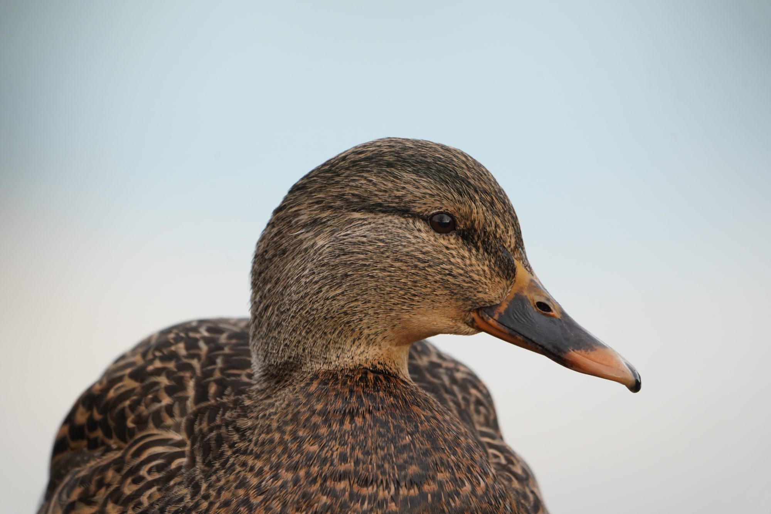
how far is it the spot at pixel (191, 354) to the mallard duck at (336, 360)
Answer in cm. roughly 8.1 centimetres
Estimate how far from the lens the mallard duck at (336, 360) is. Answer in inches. Roughly 14.2 inches from the viewpoint.
